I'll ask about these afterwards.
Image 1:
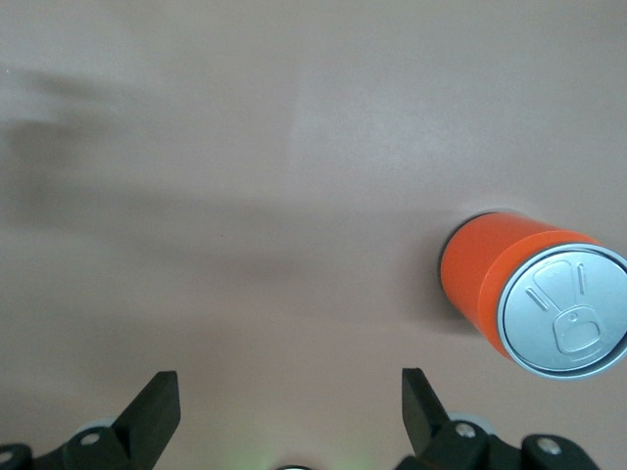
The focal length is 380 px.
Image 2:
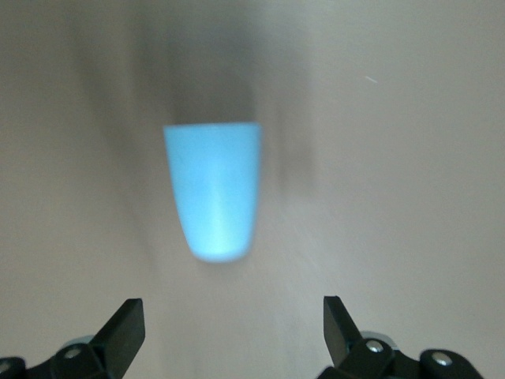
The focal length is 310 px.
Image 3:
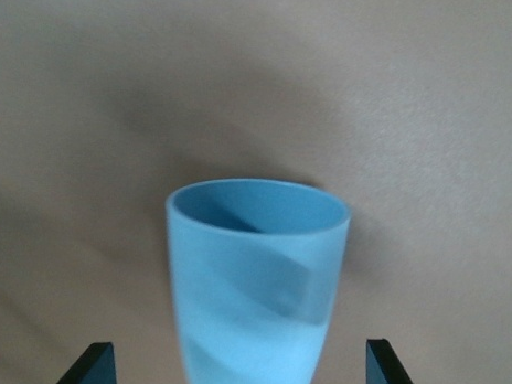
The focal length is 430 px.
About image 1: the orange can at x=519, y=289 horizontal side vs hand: right
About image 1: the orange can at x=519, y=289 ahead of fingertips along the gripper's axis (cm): 26
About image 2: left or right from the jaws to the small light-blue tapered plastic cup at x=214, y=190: left
